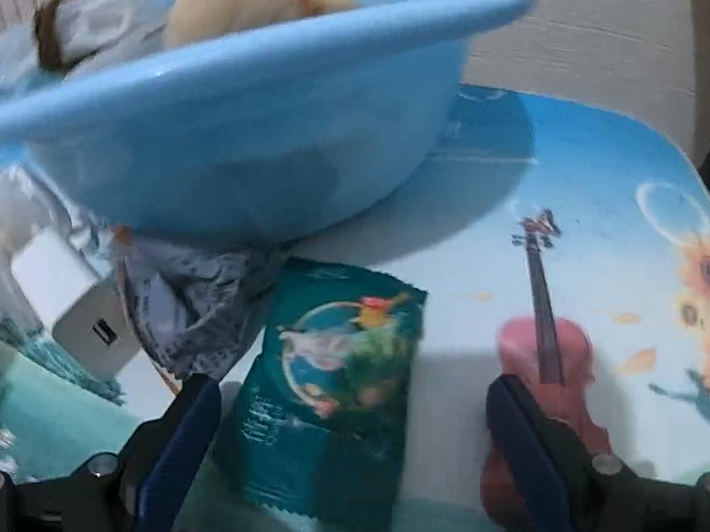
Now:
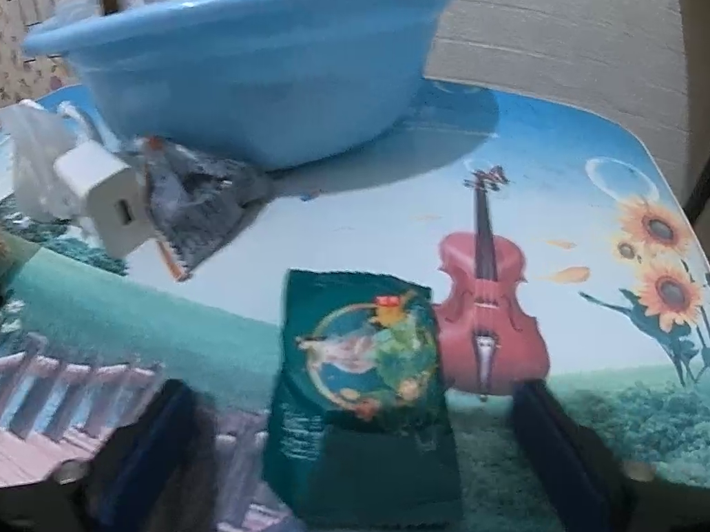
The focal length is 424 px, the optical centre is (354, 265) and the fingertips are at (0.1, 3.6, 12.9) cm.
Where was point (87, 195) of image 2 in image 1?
[54, 327]
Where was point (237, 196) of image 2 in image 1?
[244, 296]
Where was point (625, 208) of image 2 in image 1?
[682, 253]
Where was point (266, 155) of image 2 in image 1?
[273, 231]
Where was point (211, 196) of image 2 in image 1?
[214, 311]
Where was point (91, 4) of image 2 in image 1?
[26, 44]
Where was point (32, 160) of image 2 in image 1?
out of view
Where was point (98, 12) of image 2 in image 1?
[34, 53]
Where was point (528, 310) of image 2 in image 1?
[598, 420]
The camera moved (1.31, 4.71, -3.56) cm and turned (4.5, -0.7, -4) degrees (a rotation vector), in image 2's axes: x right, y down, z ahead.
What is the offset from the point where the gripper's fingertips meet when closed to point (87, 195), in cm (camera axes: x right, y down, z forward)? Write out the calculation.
Match in image 1: (54, 327)
Lens distortion: too large to triangulate
Estimated depth ≈ 13.6 cm
Right of the camera ≈ -10.1 cm
Down from the camera ≈ -2.6 cm
Offset = (right, down, depth) - fingertips = (-10.1, -2.6, 13.6) - (0.1, 3.6, 12.9) = (-10.2, -6.2, 0.7) cm
Between the fingers? no
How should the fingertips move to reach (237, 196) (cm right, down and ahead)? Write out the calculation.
Match in image 1: (244, 296)
Lens distortion: small
Corrected for the turn = (244, 296) rotated by (-4.5, 0.7, 4) degrees = (246, 322)
Parallax in y = 322 - 196 = 126 px
Pixels from centre = 322 - 265 = 57 px
Depth = (focal length × move down - pixels from centre × move ahead) / parallax = (424 × 4.71 - 57 × (-3.56)) / 126 = (1997.04 - (-202.92)) / 126 = 2199.96 / 126 = 17.5 cm
Right of the camera ≈ -5.0 cm
Down from the camera ≈ -2.9 cm
Offset = (right, down, depth) - fingertips = (-5.0, -2.9, 17.5) - (0.1, 3.6, 12.9) = (-5.1, -6.5, 4.6) cm
Between the fingers? no
